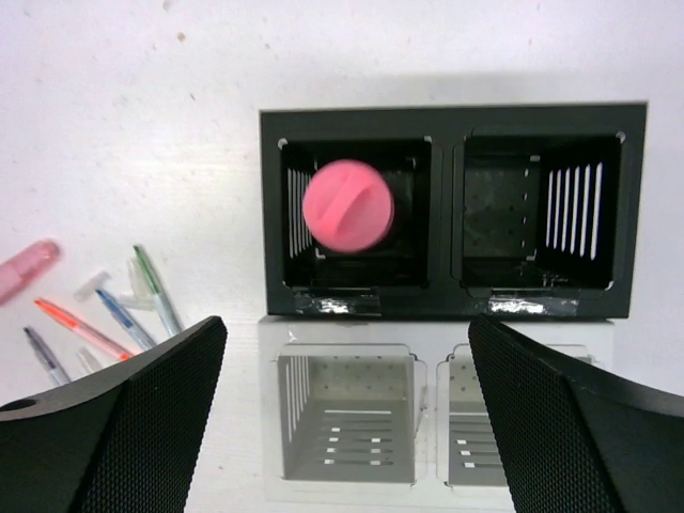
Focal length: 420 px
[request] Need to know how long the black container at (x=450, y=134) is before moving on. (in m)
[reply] 0.186m
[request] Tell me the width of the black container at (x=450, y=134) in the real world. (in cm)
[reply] 10.5cm
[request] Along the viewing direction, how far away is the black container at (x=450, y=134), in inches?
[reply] 8.0in
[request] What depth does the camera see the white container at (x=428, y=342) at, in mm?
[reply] 220mm
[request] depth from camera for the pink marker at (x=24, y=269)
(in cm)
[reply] 35.9cm
